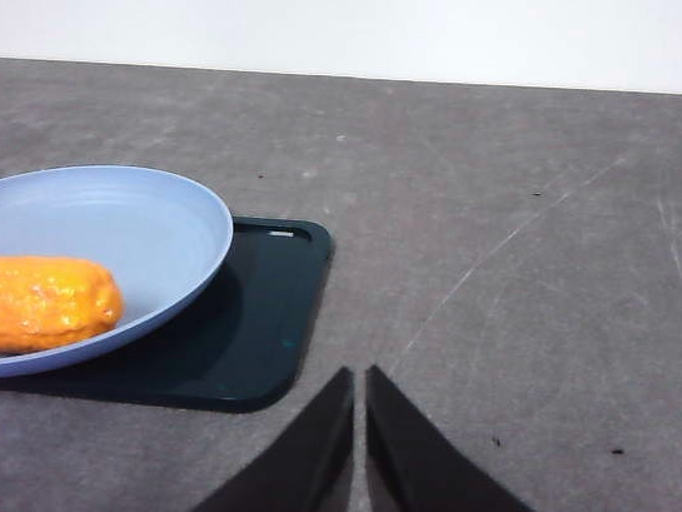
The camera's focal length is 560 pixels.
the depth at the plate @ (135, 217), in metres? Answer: 0.391
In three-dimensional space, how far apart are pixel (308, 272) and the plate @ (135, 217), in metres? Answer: 0.133
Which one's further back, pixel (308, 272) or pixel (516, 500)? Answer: pixel (308, 272)
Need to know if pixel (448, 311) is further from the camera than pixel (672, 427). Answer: yes
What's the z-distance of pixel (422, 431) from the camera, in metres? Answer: 0.090
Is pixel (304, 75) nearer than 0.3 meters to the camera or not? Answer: no
